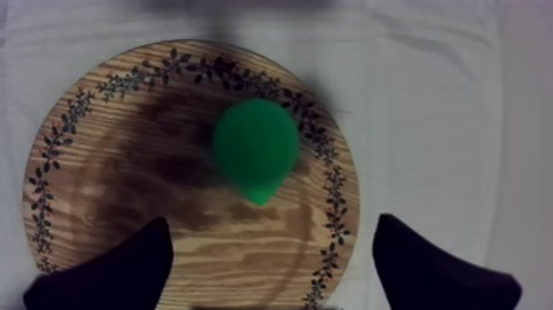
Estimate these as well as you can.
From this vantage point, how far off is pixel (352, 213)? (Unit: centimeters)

Roughly 29.0cm

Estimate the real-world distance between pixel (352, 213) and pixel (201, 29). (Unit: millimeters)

Roughly 209mm

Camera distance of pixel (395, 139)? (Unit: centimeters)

Roughly 30.0cm

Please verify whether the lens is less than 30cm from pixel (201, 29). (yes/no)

Yes

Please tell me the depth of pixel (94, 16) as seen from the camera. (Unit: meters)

Roughly 0.203m

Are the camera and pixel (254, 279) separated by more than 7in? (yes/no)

Yes

